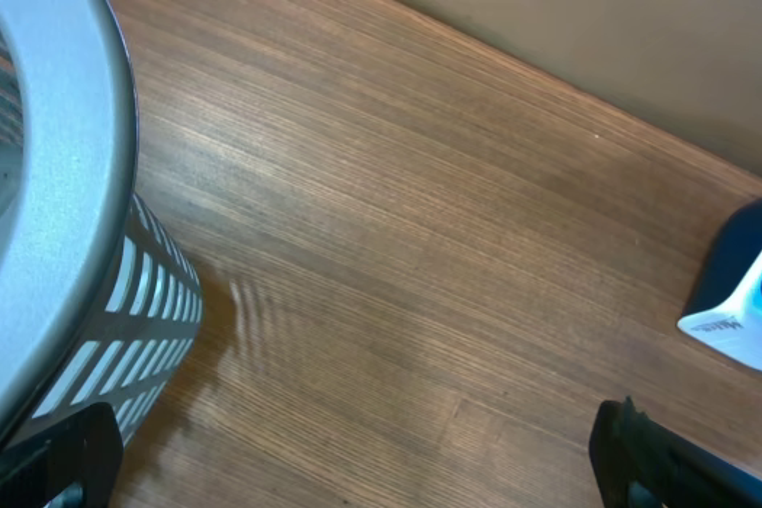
Q1. How far ahead of the fingertips, along the approach axis, is the white barcode scanner near (752, 314)? Answer in a sentence.
A1. The remaining forward travel before the fingers are even with the white barcode scanner near (752, 314) is 7.9 inches.

Q2. how far sideways is the white barcode scanner near (752, 314) from the tool tip
Answer in a sentence.
A2. In the left-right direction, the white barcode scanner near (752, 314) is displaced from the claw by 10.7 inches right.

